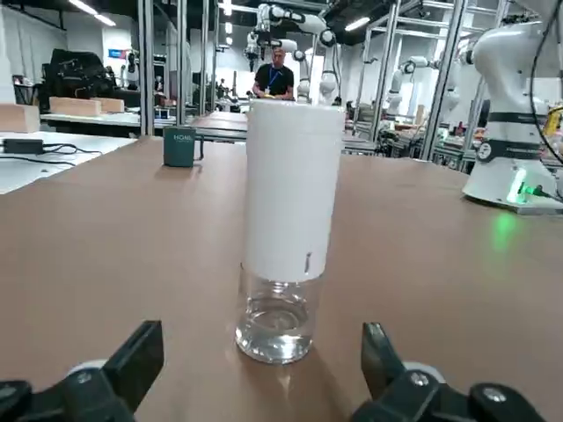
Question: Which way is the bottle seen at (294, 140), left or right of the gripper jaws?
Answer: Right, I think.

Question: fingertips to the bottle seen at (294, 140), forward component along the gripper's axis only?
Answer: It's 2.3 inches.

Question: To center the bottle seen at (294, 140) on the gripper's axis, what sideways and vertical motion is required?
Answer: Move 0.5 inches to the right and 3.5 inches up.

